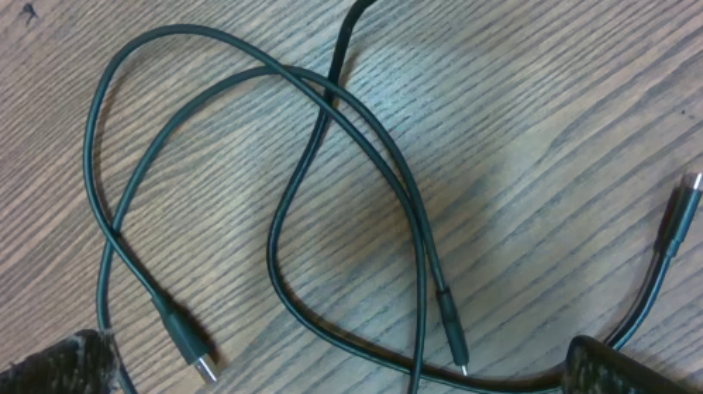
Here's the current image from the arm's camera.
camera-to-spot at pixel <689, 85> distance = 19.2 cm.
measured distance the spot at pixel <389, 96> to the spot at pixel <178, 280> = 13.4 cm.
the spot at pixel <389, 96> distance from viewpoint = 20.5 cm.
spatial distance the spot at pixel <689, 85> to the spot at pixel <38, 172> = 30.3 cm.
dist the spot at pixel <9, 54> to the spot at pixel <679, 9> = 31.0 cm.
